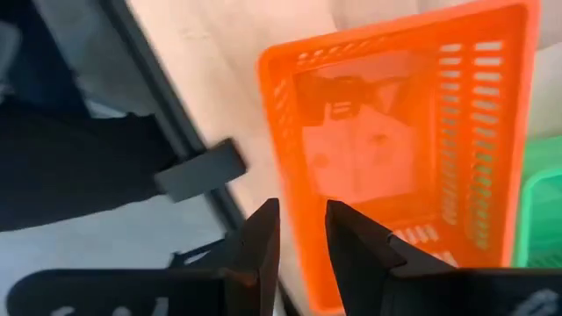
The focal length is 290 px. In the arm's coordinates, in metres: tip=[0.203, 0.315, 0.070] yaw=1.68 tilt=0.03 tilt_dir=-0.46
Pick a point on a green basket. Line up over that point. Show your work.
Green basket: pixel (537, 254)
Where the gripper would land: (299, 160)
Gap right in the image ≈ 0.178 m
Gap up in the image ≈ -0.083 m
Image right, in the arm's axes = (cos(yaw), sin(yaw)) = (cos(1.68), sin(1.68)) = (-0.109, 0.994)
Image up, in the arm's axes = (-sin(yaw), cos(yaw)) = (-0.994, -0.109)
Move = gap right × image right + gap up × image up = 0.178 × (-0.109, 0.994) + (-0.083) × (-0.994, -0.109) = (0.063, 0.186) m
New position = tip + move = (0.203, 0.315) + (0.063, 0.186) = (0.266, 0.501) m
Distance to move = √(0.063² + 0.186²) = 0.196 m
Lined up already (within 0.02 m)? 0.196 ≥ 0.02, so no
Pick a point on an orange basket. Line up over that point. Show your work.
Orange basket: pixel (397, 95)
Where the gripper would land: (299, 160)
Gap right in the image ≈ 0.060 m
Gap up in the image ≈ 0.031 m
Image right, in the arm's axes = (cos(yaw), sin(yaw)) = (cos(1.68), sin(1.68)) = (-0.109, 0.994)
Image up, in the arm's axes = (-sin(yaw), cos(yaw)) = (-0.994, -0.109)
Move = gap right × image right + gap up × image up = 0.060 × (-0.109, 0.994) + 0.031 × (-0.994, -0.109) = (-0.037, 0.056) m
New position = tip + move = (0.203, 0.315) + (-0.037, 0.056) = (0.166, 0.371) m
Distance to move = √((-0.037)² + 0.056²) = 0.067 m
Lined up already (within 0.02 m)? 0.067 ≥ 0.02, so no
